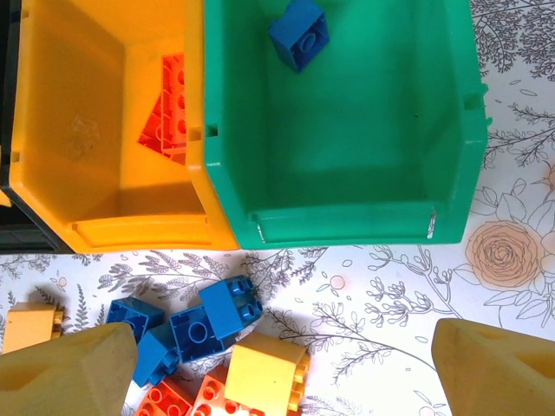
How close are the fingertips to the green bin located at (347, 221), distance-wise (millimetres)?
95 millimetres
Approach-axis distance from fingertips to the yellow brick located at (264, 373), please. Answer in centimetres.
6.3 centimetres
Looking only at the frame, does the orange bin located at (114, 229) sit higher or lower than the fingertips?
higher
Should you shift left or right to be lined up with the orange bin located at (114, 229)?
left
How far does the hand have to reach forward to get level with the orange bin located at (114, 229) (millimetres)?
117 millimetres
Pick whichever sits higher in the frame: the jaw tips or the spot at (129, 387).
the jaw tips
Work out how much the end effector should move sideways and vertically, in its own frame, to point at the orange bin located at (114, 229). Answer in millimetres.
105 millimetres left; 30 millimetres down
